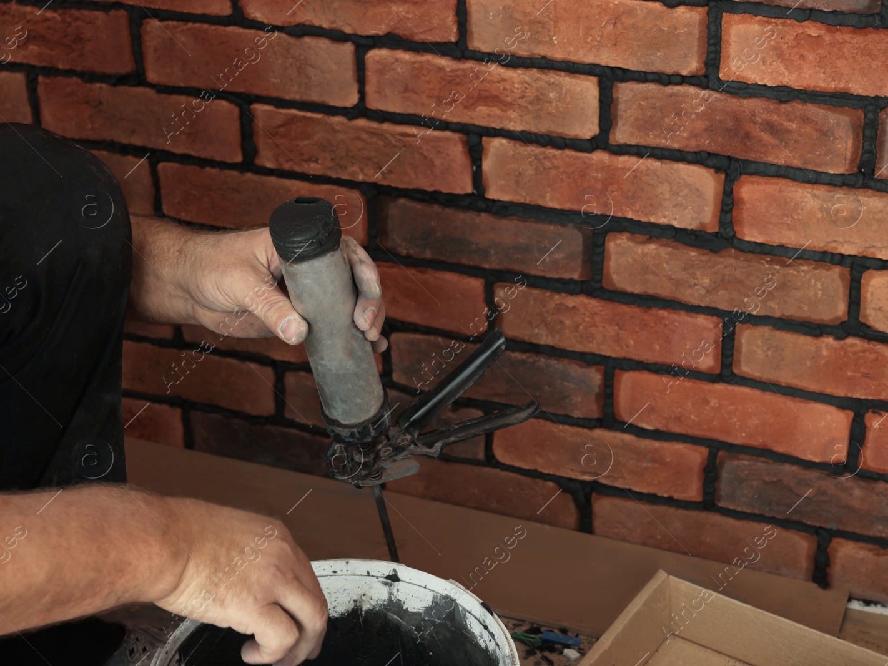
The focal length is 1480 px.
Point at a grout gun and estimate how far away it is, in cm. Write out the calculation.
Position in the image: (356, 364)
Endpoints: (278, 209), (395, 559)
Apparent span = sqrt((395 - 278)^2 + (559 - 209)^2) = 369 px
Real span ≈ 28.7 cm
Distance = focal length * real span / apparent span = 1480 * 28.7 / 369 = 115.1 cm
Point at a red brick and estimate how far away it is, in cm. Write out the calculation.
Position in the image: (738, 125)
Endpoints: (614, 109), (862, 143)
Apparent span = sqrt((862 - 614)^2 + (143 - 109)^2) = 250 px
Real span ≈ 21.8 cm
Distance = focal length * real span / apparent span = 1480 * 21.8 / 250 = 129.1 cm
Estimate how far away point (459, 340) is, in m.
1.482
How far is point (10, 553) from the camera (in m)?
0.975
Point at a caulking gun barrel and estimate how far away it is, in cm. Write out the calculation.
Position in the image: (330, 319)
Endpoints: (295, 199), (365, 442)
Apparent span = sqrt((365 - 295)^2 + (442 - 199)^2) = 253 px
Real span ≈ 19.1 cm
Distance = focal length * real span / apparent span = 1480 * 19.1 / 253 = 111.7 cm
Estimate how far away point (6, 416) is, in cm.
119.5
